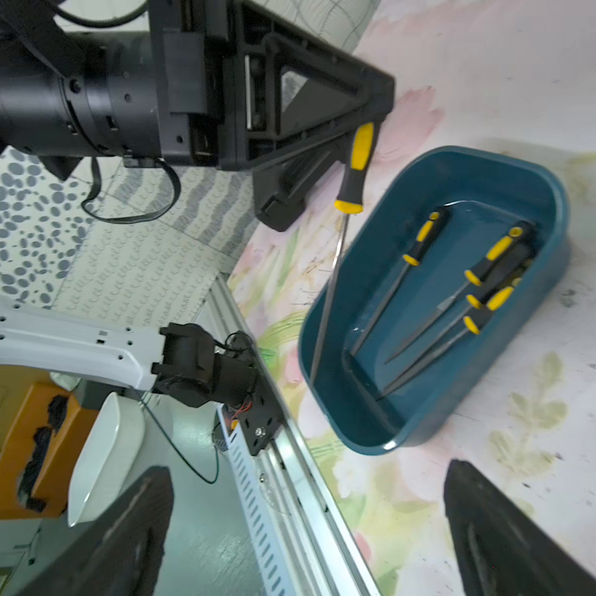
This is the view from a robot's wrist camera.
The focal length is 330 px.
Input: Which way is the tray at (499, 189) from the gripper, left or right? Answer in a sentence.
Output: To bring the tool in line with the tray, nudge it right.
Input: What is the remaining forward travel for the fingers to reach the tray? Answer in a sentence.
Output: In the pointing direction, the distance still to close between the jaws and the tray is 0.236m.
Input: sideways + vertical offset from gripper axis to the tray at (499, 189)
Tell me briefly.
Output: Move the gripper 0.168m right and 0.032m up.
